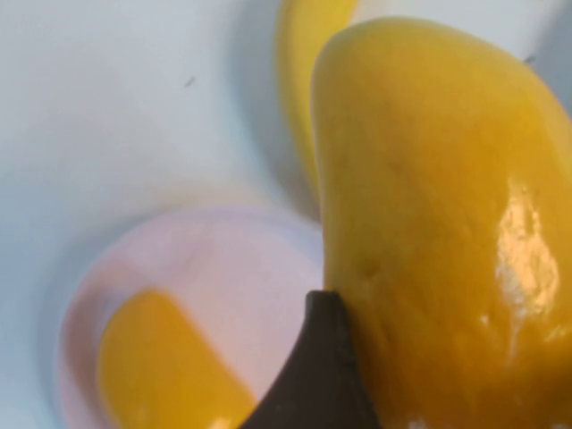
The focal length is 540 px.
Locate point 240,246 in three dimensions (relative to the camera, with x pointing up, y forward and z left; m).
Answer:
(-0.014, 0.302, 0.023)

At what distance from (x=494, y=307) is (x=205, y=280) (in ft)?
0.760

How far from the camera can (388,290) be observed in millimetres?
98

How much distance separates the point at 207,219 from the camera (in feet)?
0.983

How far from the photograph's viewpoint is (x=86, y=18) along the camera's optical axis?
1.030 feet

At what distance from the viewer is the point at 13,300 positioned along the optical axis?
323mm

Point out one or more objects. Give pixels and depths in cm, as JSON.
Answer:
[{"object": "mango", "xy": [429, 224], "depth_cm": 9.6}]

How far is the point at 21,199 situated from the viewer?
0.321 meters

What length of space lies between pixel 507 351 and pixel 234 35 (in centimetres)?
25.7

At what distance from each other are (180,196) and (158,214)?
0.016 metres

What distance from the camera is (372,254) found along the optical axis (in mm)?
101

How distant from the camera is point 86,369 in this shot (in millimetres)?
305

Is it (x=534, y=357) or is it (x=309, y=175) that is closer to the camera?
(x=534, y=357)

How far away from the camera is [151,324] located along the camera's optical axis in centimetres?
28.0

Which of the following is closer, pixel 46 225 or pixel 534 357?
pixel 534 357

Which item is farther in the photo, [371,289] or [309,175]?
[309,175]

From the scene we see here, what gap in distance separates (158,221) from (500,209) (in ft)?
0.779

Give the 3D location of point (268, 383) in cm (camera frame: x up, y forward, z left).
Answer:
(-9.2, 30.5, 0.8)
